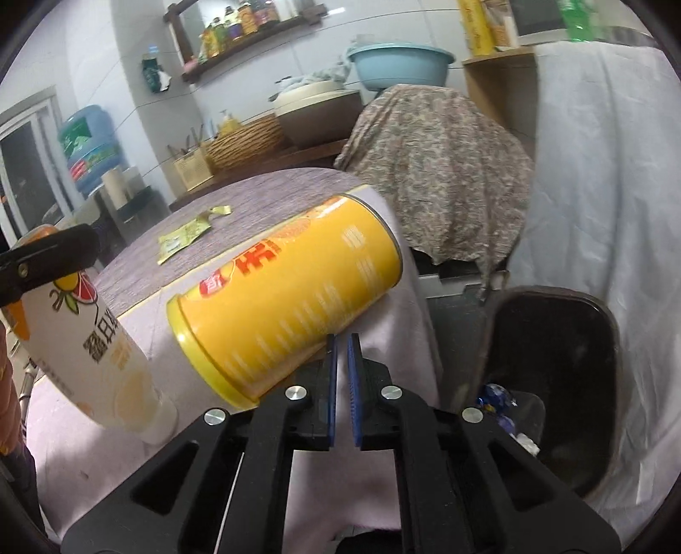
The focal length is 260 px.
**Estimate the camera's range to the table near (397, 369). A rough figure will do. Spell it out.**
thirteen centimetres

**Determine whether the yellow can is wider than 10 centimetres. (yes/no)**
no

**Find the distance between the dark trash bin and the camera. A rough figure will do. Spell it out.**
thirty-three centimetres

